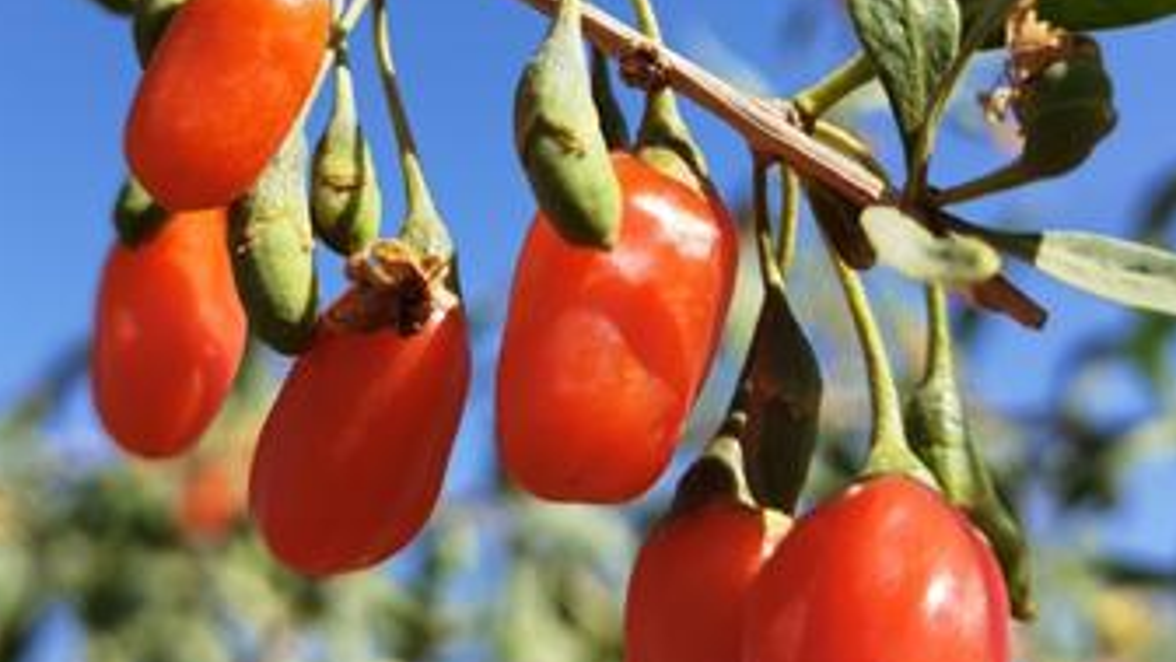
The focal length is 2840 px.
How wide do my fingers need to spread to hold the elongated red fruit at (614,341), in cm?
I'd put it at 1.1 cm.
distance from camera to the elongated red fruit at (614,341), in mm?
Around 144 mm.
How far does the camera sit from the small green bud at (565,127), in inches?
It's roughly 5.5 in from the lens.
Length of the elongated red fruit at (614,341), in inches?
About 0.7 in.
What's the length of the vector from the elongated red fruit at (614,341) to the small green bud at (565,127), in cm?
I get 1.1 cm.
